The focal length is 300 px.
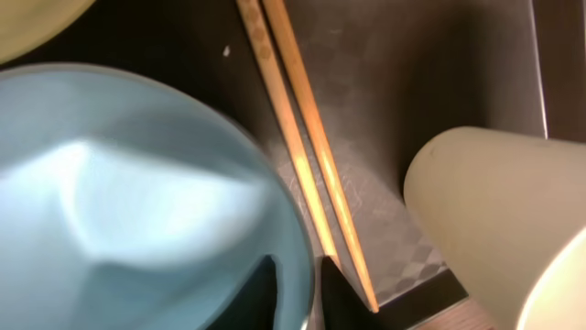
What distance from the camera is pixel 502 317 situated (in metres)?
0.092

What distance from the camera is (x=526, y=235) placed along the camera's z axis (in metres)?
0.085

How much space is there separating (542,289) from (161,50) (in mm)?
148

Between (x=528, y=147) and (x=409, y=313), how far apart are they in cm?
14.3

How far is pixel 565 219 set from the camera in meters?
0.079

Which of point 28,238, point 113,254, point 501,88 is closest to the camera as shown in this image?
point 28,238

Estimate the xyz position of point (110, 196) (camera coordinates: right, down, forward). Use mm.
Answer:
(-74, 12, 118)

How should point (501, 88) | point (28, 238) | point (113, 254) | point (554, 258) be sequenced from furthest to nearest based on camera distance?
point (501, 88) > point (113, 254) > point (28, 238) > point (554, 258)

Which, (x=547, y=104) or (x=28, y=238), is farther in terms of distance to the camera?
(x=547, y=104)

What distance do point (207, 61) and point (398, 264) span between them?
15.6 centimetres

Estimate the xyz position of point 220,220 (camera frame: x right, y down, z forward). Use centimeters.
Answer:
(-3.3, 2.4, 13.2)

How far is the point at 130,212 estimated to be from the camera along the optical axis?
4.83 inches

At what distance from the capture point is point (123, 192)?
119mm

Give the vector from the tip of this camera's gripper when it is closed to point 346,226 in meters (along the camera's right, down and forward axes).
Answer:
(0.029, 0.000, 0.068)

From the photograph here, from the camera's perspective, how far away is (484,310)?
10.6 cm

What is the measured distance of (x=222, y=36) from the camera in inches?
4.62

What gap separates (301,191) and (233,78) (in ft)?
0.199

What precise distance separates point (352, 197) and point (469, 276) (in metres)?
0.065

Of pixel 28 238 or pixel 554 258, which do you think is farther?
pixel 28 238

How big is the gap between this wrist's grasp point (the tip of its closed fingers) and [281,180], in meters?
0.053

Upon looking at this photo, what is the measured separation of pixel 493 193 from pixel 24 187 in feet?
0.511

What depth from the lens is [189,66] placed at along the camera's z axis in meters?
0.119

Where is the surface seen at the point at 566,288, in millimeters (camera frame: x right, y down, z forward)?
(78, 36, 85)

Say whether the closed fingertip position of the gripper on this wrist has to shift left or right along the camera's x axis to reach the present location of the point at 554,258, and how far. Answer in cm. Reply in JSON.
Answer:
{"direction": "right", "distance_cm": 6.9}

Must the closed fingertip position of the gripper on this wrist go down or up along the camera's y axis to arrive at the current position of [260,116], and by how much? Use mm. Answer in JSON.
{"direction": "up", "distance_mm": 55}

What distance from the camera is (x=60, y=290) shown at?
108mm
